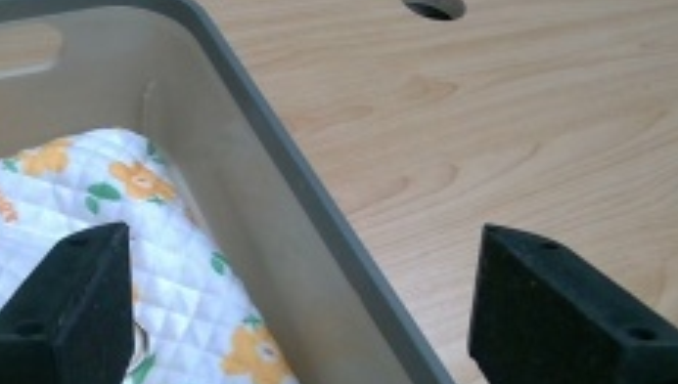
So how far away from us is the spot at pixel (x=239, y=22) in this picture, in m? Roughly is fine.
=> About 0.42 meters.
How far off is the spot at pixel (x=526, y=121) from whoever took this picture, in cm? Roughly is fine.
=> About 42 centimeters.
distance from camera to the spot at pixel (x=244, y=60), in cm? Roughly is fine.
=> About 40 centimeters.
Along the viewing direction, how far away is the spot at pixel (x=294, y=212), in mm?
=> About 225 millimeters.
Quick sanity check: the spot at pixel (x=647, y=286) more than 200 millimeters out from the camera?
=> Yep.
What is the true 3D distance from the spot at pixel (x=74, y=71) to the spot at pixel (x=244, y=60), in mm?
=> About 135 millimeters.
